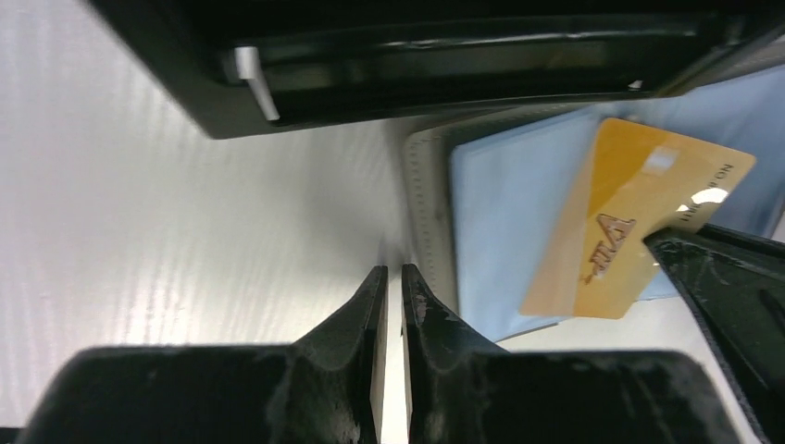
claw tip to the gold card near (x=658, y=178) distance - 0.102m
